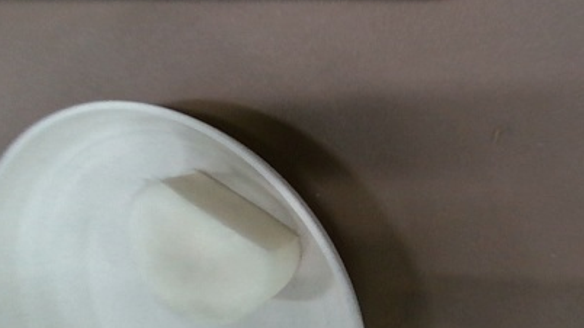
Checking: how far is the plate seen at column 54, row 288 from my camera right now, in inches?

The camera is 10.1 inches from the plate seen at column 54, row 288.

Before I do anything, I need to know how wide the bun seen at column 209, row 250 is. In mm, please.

The bun seen at column 209, row 250: about 65 millimetres.

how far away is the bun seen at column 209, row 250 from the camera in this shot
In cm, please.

20.9 centimetres.

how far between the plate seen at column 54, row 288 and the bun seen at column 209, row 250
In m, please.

About 0.100 metres, straight-line.

